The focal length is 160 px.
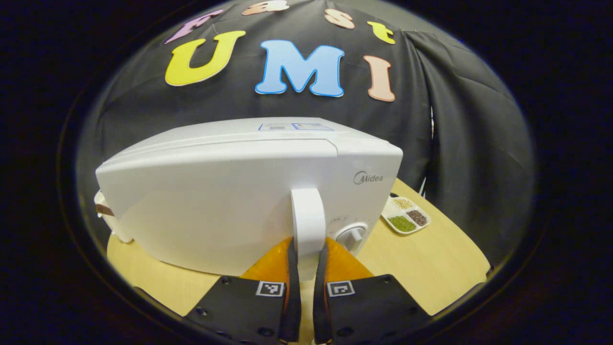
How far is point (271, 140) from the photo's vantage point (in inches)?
4.63

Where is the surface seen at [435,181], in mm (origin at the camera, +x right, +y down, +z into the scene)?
(752, 45, 662)

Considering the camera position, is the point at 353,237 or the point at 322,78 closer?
the point at 353,237

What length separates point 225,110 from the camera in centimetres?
47.0

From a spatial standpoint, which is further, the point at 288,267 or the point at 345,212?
the point at 345,212

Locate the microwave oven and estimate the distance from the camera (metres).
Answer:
[215,192], 0.107 metres

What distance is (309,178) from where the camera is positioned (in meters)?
0.117

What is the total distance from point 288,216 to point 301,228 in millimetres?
29

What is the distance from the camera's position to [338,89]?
53.7 cm

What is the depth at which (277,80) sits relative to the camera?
0.474 metres

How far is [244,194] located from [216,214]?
0.038m

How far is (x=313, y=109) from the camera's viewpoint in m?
0.556

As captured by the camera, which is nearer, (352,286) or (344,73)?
(352,286)

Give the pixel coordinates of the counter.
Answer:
(430,258)

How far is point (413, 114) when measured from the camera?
623 mm

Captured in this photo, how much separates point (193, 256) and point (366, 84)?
33.17 inches

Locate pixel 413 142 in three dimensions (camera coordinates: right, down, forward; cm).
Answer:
(59.4, -20.5, 68.3)

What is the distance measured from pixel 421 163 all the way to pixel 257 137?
0.957m

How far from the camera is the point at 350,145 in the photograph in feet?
0.384
